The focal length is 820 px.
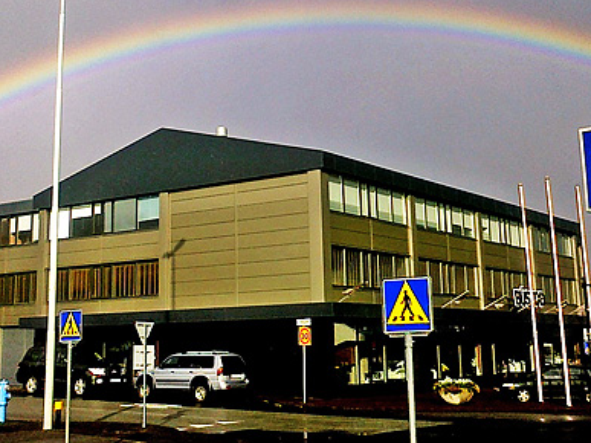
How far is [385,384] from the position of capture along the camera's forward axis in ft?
130

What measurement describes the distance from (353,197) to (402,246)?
189 inches

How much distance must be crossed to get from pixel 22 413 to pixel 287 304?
40.7ft

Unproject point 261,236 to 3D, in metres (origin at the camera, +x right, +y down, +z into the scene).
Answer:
(-1.56, 0.67, 38.35)

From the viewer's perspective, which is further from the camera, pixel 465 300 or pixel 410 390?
pixel 465 300

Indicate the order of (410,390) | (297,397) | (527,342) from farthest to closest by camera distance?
(527,342) > (297,397) > (410,390)

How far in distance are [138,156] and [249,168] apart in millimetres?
8126

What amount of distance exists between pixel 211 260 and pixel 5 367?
16438 mm

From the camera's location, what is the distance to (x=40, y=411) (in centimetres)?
2985

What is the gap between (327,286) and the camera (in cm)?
3624

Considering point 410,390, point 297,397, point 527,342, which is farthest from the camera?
point 527,342

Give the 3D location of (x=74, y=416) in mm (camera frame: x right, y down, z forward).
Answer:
(-7387, 6494, 27509)

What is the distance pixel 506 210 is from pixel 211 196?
2214 cm

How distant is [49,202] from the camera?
153ft

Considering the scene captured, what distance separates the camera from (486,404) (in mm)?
32301

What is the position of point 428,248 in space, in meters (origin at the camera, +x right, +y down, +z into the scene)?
(7.20, 1.44, 44.66)

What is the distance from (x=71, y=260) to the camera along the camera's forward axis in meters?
45.7

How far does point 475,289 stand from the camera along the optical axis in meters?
48.9

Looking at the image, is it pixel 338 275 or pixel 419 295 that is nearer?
pixel 419 295

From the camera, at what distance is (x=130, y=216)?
43882 mm

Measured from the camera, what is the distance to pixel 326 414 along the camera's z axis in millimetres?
28534

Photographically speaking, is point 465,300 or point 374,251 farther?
point 465,300

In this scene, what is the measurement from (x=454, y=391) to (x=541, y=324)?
71.6ft
